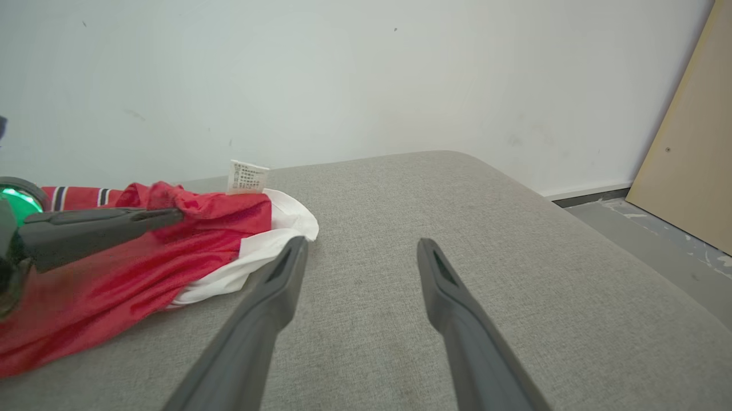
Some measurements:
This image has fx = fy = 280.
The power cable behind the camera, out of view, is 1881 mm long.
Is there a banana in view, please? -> No, there isn't.
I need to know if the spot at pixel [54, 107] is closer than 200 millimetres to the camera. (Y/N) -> N
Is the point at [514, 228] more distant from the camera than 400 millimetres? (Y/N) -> N
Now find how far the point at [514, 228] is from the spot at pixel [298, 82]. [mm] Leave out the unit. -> 473
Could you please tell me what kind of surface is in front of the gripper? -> It is a wide, flat grey surface with a fine, fabric-like texture and a rounded corner.
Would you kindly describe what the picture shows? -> Two dark gripper fingers point over a grey surface, with a crumpled red and white cloth and another dark gripper-like device with a green light on the left, and a pale wall behind.
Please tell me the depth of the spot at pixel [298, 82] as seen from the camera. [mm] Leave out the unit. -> 555
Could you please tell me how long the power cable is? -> 1881 mm
